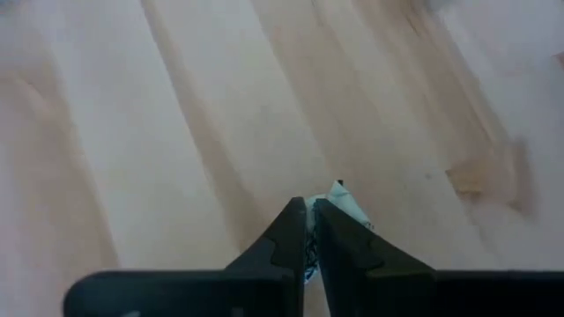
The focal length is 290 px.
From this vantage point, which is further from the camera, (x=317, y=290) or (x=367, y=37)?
(x=367, y=37)

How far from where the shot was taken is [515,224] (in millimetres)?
114

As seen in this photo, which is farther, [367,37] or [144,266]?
[367,37]

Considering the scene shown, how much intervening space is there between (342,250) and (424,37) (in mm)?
110

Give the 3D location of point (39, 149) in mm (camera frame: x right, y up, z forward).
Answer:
(-98, 5, 112)

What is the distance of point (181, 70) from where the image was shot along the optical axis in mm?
121

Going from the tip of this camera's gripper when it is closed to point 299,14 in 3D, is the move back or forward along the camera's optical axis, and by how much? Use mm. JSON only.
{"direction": "forward", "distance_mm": 18}

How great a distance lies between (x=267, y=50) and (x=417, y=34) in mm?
68

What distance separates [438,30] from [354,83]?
4.9 centimetres

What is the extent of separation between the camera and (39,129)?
0.11 m

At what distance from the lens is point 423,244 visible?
0.362 ft

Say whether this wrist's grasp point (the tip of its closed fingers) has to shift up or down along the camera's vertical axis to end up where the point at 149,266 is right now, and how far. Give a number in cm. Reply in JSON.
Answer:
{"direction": "down", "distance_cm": 2.0}

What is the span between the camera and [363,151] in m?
0.12

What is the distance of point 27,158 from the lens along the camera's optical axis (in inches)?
4.39

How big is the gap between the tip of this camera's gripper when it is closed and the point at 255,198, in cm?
2.2

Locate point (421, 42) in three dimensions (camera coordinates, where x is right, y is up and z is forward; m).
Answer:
(0.062, 0.054, 0.128)

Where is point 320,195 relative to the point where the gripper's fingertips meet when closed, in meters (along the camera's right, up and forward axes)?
(0.004, 0.006, 0.003)

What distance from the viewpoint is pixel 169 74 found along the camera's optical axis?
12.0 cm

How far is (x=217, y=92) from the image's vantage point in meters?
0.12

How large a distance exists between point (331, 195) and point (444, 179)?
4.8cm

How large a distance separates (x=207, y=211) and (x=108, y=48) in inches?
3.26

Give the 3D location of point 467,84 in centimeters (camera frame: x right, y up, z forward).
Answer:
(8.1, 3.4, 12.5)

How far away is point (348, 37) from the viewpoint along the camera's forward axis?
0.13 meters

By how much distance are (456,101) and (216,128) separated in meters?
0.10
